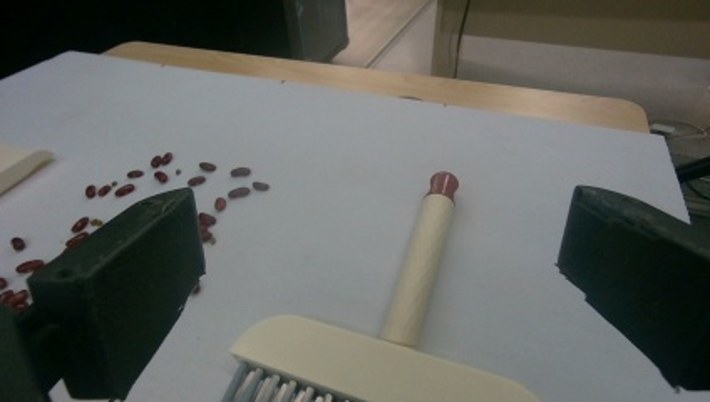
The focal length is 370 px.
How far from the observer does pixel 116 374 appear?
2.35 inches

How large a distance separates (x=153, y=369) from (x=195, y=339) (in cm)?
2.6

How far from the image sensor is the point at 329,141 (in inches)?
14.02

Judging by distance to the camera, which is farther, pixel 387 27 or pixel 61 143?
pixel 387 27

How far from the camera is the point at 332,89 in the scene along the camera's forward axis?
1.421 ft

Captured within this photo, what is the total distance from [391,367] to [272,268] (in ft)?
0.36

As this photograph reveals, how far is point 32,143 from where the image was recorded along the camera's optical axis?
38.7 cm

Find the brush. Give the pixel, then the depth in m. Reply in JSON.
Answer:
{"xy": [411, 285], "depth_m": 0.217}

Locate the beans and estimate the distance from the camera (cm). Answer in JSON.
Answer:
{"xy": [161, 176], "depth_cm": 32.5}

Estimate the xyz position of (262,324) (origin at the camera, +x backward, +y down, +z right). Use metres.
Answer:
(-0.200, 0.068, -0.051)

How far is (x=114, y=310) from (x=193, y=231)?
26 mm

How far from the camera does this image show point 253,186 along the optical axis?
0.31m

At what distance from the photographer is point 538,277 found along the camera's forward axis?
0.23 m

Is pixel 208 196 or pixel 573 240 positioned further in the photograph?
pixel 208 196

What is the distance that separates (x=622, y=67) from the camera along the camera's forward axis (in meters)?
1.64

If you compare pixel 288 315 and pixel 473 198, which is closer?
pixel 288 315

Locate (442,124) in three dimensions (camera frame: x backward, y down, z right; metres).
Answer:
(-0.365, -0.076, 0.089)

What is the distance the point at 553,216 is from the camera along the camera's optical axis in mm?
269

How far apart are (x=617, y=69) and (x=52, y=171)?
6.675 feet
